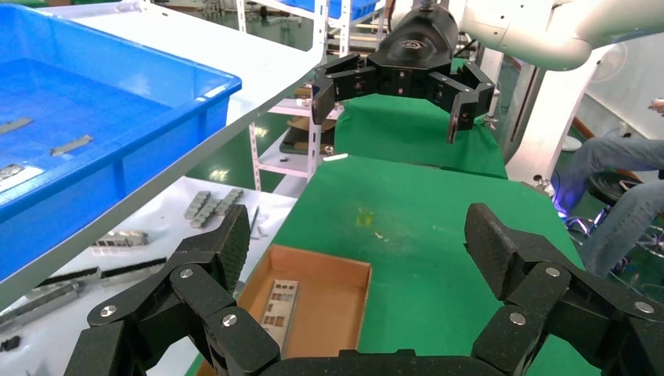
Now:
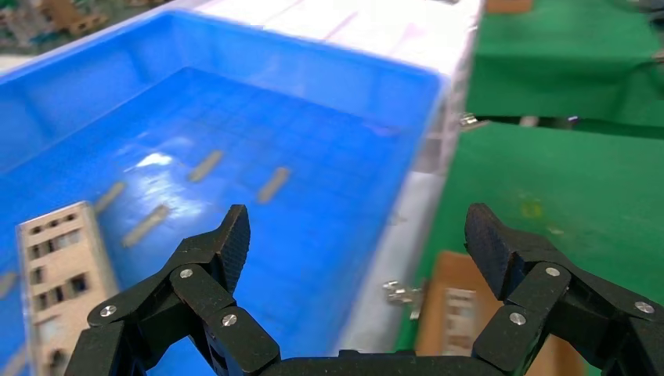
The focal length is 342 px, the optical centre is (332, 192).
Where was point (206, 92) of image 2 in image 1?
[38, 79]
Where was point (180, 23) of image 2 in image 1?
[22, 19]
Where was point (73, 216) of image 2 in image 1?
out of view
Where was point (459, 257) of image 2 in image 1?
[290, 251]
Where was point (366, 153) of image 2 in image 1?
hidden
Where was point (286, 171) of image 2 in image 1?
[89, 139]
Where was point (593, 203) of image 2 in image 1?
[413, 215]
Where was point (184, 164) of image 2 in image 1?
out of view
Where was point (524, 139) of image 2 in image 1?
[372, 169]
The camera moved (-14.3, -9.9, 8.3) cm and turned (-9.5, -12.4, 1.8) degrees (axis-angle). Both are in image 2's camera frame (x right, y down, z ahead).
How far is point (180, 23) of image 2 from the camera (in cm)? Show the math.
Match in image 1: (22, 19)
Lens distortion: small
With the camera's turn undone = (22, 19) rotated by (9.5, 12.4, -1.8) degrees = (110, -15)
Disparity in x = 110 - 180 = -70 px
Pixels from centre = 110 - 332 = -222 px
Depth = (focal length * move right - pixels from centre * move ahead) / disparity = (342 * (-14.3) - (-222) * 8.3) / (-70) = (-4890.6 - (-1842.6)) / (-70) = -3048 / (-70) = 43.5 cm
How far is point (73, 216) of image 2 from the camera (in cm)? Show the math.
Match in image 1: out of view, so can't triangulate
Estimated depth ≈ 26.4 cm
